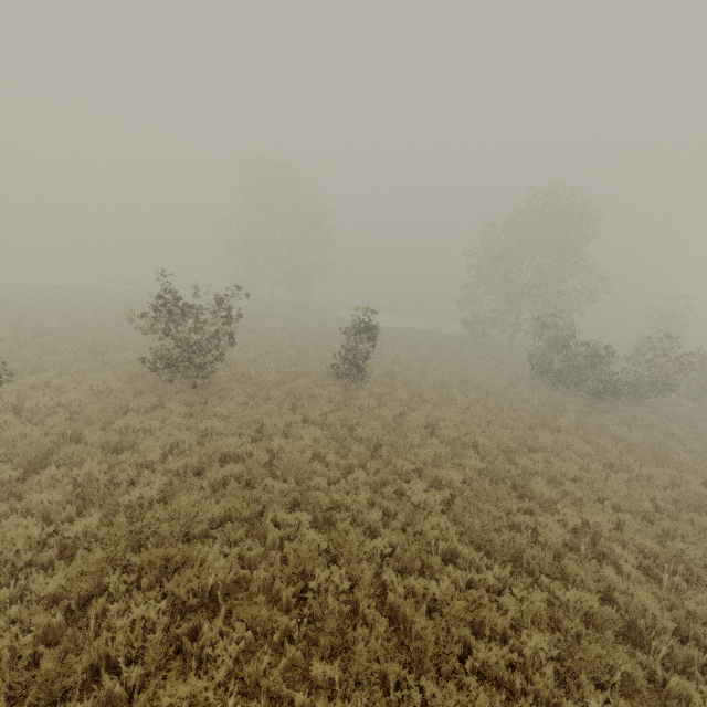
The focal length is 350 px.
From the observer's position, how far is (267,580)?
5414mm

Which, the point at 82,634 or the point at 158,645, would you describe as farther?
the point at 82,634

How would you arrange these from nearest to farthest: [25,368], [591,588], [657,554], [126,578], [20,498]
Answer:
1. [126,578]
2. [591,588]
3. [20,498]
4. [657,554]
5. [25,368]

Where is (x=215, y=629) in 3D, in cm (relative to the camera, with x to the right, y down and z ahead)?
(-170, 341, 437)

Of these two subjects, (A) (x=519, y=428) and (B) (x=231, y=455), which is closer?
(B) (x=231, y=455)

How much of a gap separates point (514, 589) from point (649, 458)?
9.49 m

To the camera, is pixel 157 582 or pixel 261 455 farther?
pixel 261 455

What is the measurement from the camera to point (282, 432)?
980 centimetres

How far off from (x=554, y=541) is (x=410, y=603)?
3364 mm

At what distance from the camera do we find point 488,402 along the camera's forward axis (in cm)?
1586

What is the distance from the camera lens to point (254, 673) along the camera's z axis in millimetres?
4141

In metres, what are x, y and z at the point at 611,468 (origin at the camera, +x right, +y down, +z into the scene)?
(8.32, 3.72, 11.41)

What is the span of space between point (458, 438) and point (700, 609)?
21.5 ft

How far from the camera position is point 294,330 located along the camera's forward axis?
86.2 ft

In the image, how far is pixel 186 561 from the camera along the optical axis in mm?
5316

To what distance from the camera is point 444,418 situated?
495 inches

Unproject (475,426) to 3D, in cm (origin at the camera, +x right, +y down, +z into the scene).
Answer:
(408, 245, 1180)

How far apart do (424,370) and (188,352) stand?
12753mm

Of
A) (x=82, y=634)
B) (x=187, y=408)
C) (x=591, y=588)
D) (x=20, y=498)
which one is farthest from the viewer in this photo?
(x=187, y=408)

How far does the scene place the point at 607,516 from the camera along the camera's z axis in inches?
304

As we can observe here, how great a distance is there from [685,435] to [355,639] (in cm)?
1656

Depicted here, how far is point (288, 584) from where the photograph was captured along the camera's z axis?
537cm
